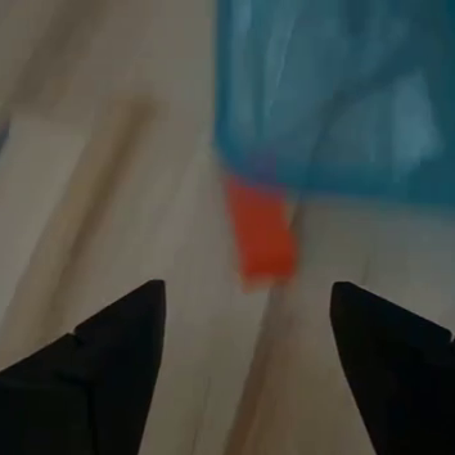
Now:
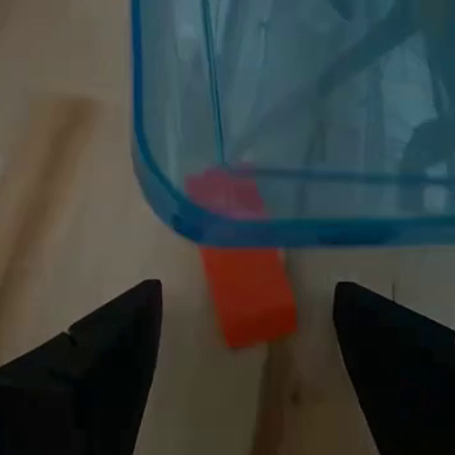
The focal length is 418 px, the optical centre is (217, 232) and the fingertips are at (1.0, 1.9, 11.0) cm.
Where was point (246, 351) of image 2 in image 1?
[256, 284]
